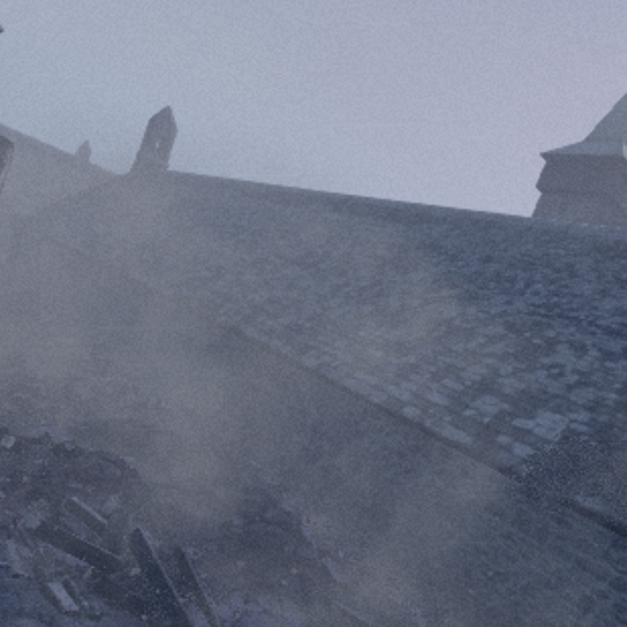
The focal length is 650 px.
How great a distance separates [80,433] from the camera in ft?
39.4

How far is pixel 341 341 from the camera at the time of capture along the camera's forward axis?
16.9 metres

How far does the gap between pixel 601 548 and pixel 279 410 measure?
8980 mm

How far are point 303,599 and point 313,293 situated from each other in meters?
12.4

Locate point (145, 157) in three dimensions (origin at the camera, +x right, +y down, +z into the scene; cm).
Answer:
(-1114, -988, 4460)

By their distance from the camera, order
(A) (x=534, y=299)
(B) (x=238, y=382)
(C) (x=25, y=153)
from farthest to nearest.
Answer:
(C) (x=25, y=153) > (B) (x=238, y=382) > (A) (x=534, y=299)

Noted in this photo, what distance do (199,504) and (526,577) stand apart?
569 cm

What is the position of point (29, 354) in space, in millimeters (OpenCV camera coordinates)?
(-7666, 1168, 17286)

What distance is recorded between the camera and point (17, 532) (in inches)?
319

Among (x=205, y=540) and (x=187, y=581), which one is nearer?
(x=187, y=581)

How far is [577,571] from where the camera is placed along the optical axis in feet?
32.6

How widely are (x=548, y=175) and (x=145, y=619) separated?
3189cm

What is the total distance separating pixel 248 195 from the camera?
33.1m

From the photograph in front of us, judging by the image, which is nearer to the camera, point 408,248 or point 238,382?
point 238,382

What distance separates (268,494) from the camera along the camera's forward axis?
39.9 ft

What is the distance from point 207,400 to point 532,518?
37.3 ft

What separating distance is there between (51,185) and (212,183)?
2273 cm

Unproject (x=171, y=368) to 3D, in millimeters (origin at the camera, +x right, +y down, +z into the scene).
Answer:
(-4879, 1976, 22033)

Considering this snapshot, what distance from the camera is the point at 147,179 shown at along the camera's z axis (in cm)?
4231

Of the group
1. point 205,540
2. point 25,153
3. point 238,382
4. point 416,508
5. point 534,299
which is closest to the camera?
point 205,540

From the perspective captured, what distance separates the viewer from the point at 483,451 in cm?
1174

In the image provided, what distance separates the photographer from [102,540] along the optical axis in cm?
820

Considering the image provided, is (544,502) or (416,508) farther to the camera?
(416,508)
